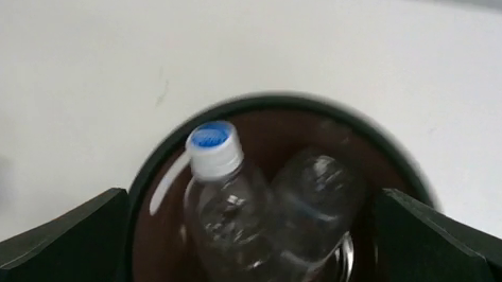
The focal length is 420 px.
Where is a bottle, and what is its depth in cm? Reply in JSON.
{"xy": [230, 210], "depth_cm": 26.8}
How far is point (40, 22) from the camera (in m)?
0.599
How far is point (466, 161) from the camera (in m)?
0.485
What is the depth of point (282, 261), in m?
0.329
